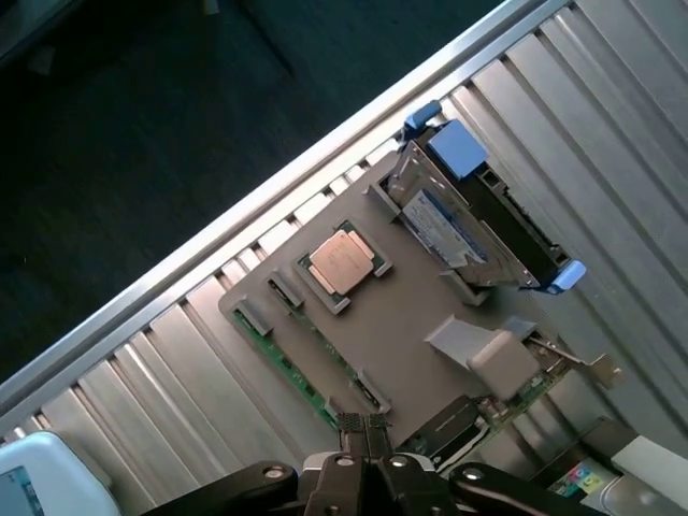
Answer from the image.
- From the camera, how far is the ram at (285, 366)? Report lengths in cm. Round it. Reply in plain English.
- It's 34 centimetres away.
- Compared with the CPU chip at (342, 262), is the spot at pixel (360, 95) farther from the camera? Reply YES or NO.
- YES
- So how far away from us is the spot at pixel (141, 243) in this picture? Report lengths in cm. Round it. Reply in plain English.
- Looks like 122 centimetres.
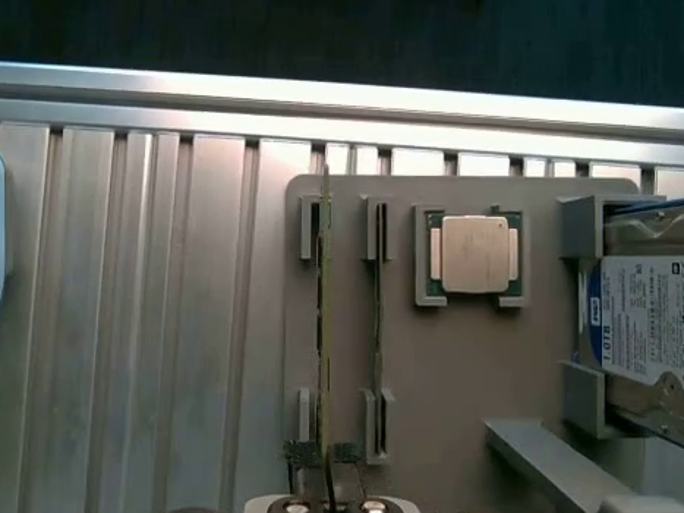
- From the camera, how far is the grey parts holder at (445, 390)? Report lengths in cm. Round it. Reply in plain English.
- It's 34 centimetres away.
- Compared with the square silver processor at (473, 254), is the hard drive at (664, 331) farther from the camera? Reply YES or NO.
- NO
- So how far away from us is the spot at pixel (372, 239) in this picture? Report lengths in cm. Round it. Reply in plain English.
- Looks like 32 centimetres.
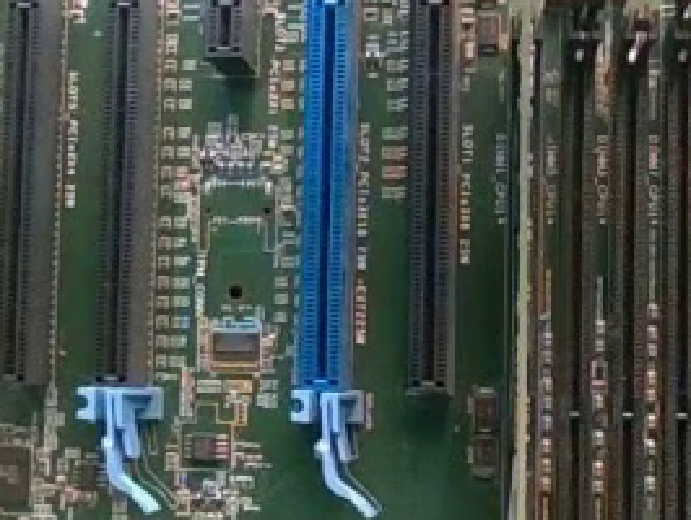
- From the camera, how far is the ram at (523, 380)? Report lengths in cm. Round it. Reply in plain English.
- It's 20 centimetres away.
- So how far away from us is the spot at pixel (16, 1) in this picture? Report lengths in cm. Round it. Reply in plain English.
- Looks like 22 centimetres.
